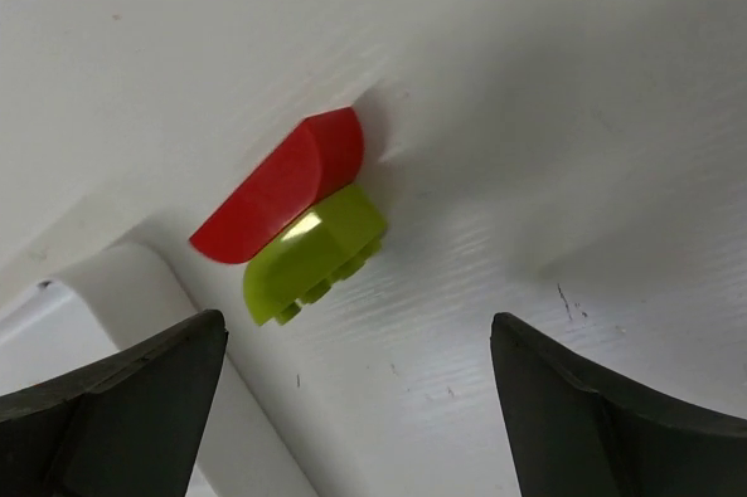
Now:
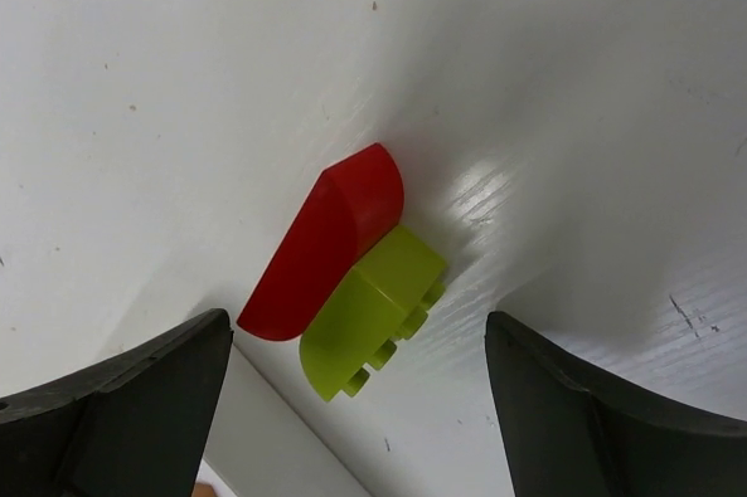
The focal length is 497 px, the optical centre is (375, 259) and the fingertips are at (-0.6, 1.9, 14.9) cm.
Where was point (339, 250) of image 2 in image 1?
[299, 193]
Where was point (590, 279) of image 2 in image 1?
[499, 260]
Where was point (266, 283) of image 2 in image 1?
[224, 211]
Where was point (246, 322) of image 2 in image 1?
[197, 242]
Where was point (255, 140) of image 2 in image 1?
[235, 79]
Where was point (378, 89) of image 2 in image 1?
[360, 61]
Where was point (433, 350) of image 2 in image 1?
[358, 299]
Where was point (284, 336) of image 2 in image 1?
[231, 260]
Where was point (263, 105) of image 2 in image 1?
[251, 48]
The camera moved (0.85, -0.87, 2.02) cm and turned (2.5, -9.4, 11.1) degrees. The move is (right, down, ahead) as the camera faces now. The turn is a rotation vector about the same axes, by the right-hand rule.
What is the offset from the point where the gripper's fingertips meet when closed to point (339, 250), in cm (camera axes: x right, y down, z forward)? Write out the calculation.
Match in image 1: (299, 193)
Lens distortion: small
Without the rotation = (299, 193) rotated by (-2.5, 9.4, -11.1) degrees = (372, 223)
Disparity in x = 372 - 339 = 33 px
Pixels from centre = 372 - 375 = -3 px
Depth = (focal length · move right - pixels from centre · move ahead) / disparity = (497 · 0.85 - (-3) · 2.02) / 33 = (422.45 - (-6.06)) / 33 = 428.51 / 33 = 13.0 cm
Right of the camera = (x - centre x) · depth / focal length = (339 - 375) · 13.0 / 497 = -0.9 cm
Down from the camera = (y - centre y) · depth / focal length = (250 - 259) · 13.0 / 497 = -0.2 cm
Offset = (right, down, depth) - fingertips = (-0.9, -0.2, 13.0) - (-0.6, 1.9, 14.9) = (-0.3, -2.1, -1.9) cm
Would closing now pinch that exact spot? no
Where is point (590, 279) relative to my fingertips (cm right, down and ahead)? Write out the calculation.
Match in image 1: (499, 260)
Lens distortion: small
Without the rotation = (499, 260) rotated by (-2.5, 9.4, -11.1) degrees = (590, 249)
Disparity in y = 249 - 279 = -30 px
Pixels from centre = 249 - 259 = -10 px
Depth = (focal length · move down - pixels from centre · move ahead) / disparity = (497 · (-0.87) - (-10) · 2.02) / (-30) = (-432.39 - (-20.2)) / (-30) = -412.19 / (-30) = 13.7 cm
Right of the camera = (x - centre x) · depth / focal length = (590 - 375) · 13.7 / 497 = 5.9 cm
Down from the camera = (y - centre y) · depth / focal length = (279 - 259) · 13.7 / 497 = 0.6 cm
Offset = (right, down, depth) - fingertips = (5.9, 0.6, 13.7) - (-0.6, 1.9, 14.9) = (6.5, -1.3, -1.2) cm
Would closing now pinch that exact spot? no
